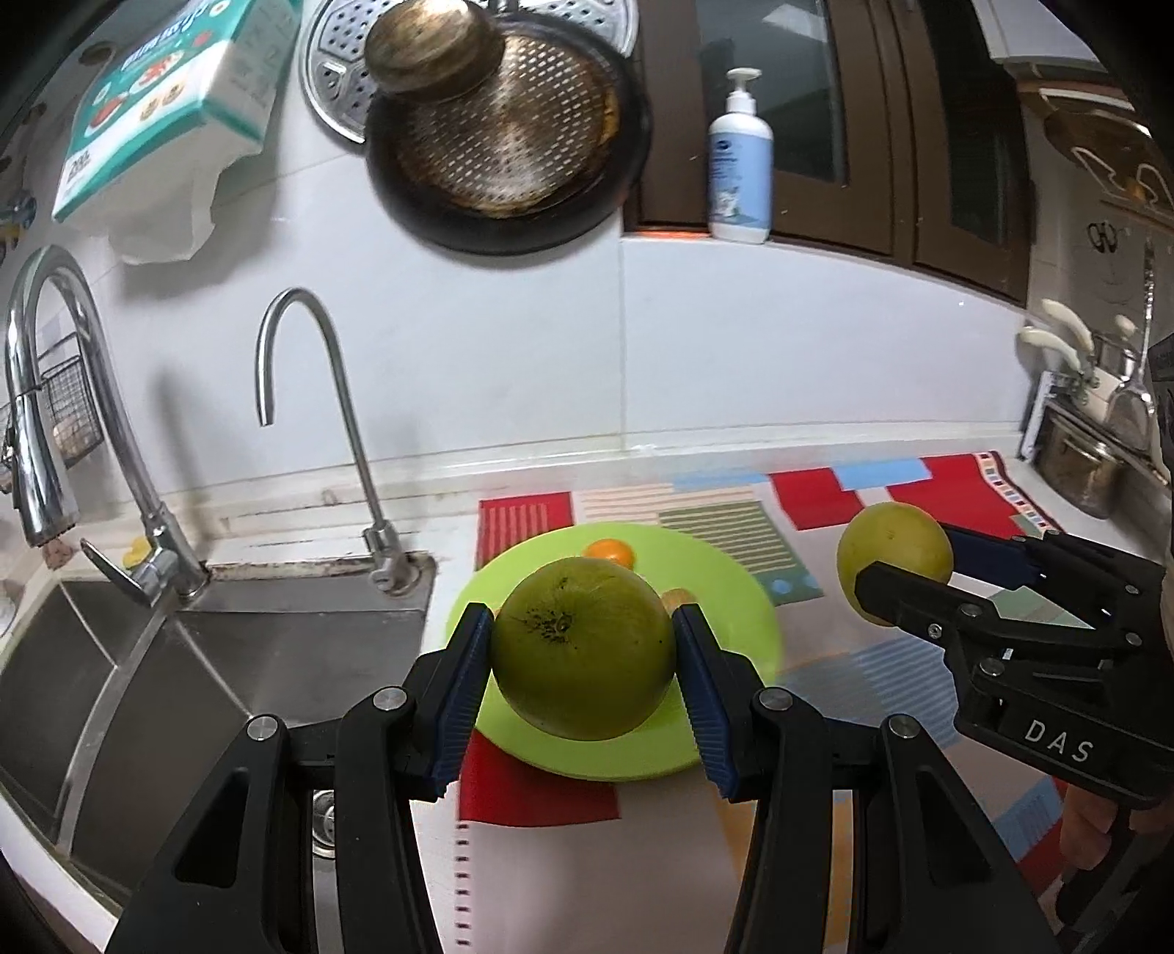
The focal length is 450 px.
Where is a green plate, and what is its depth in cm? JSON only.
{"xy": [739, 614], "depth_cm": 29.0}
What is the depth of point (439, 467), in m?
0.425
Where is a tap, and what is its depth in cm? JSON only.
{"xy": [393, 574], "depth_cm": 34.1}
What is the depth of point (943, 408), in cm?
45.9
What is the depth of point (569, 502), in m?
0.423
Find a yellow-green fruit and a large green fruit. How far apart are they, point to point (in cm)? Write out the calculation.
Yellow-green fruit: pixel (890, 531), depth ≈ 13.2 cm
Large green fruit: pixel (580, 650), depth ≈ 9.7 cm
Difference in the image plane ≈ 11.2 cm
Depth difference = 13.2 - 9.7 = 3.5 cm
Straight-line distance = sqrt(difference in the image plane^2 + depth difference^2) = sqrt(11.2^2 + 3.5^2) = 11.7 cm
